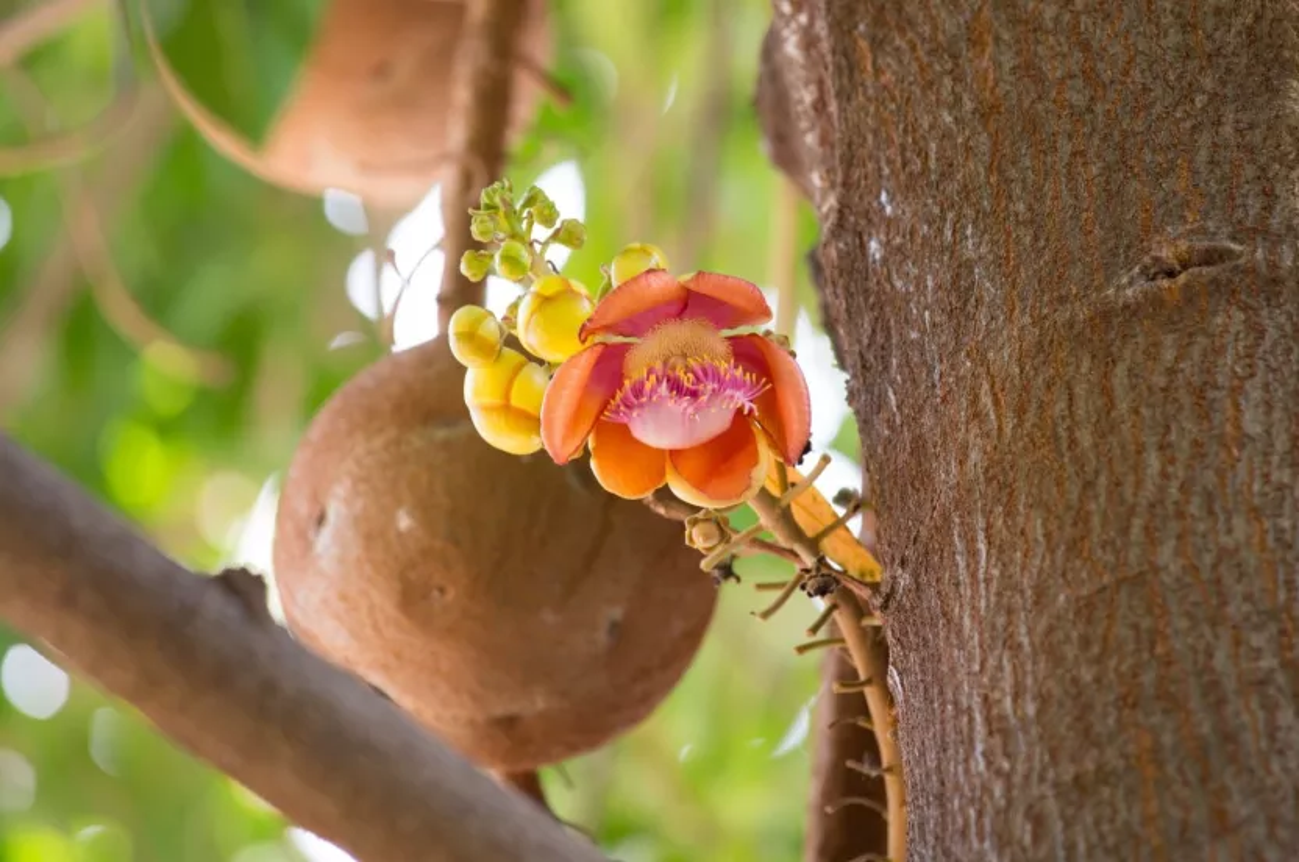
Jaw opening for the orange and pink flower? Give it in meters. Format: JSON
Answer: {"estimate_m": 0.086}
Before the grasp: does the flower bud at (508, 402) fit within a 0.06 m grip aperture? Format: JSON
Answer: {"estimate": true}
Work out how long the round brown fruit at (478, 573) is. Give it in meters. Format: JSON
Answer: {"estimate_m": 0.185}
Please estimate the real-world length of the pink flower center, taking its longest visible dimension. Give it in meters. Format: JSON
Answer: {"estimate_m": 0.054}
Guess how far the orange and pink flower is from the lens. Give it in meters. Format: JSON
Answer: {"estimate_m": 0.844}
